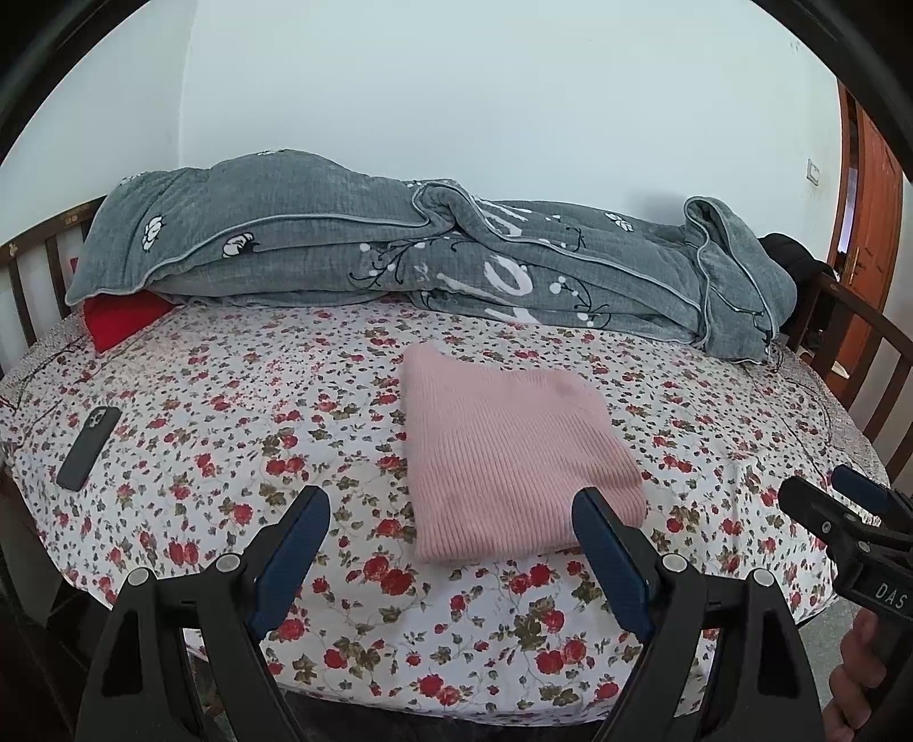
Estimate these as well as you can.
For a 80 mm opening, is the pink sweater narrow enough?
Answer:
No.
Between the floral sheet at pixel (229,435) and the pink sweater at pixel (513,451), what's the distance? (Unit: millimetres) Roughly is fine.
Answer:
303 mm.
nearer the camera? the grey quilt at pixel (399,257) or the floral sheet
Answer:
The floral sheet.
